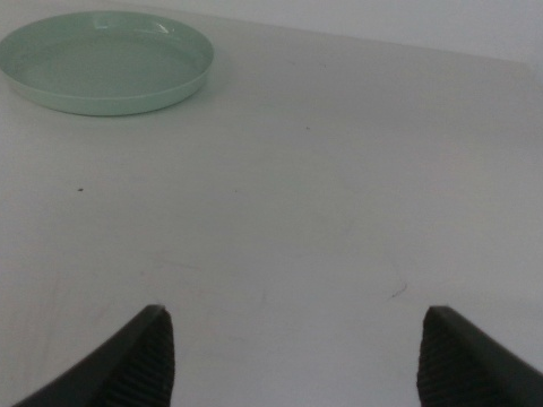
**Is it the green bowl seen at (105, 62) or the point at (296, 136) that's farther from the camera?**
the green bowl seen at (105, 62)

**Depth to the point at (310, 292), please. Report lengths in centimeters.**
That's 28.8 cm.

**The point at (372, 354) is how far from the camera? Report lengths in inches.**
Somewhere near 10.2 in.

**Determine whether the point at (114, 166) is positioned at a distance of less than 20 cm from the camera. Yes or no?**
no

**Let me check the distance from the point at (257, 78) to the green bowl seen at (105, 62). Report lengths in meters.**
Approximately 0.142 m.

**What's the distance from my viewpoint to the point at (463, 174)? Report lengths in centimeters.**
Roughly 39.5 cm.

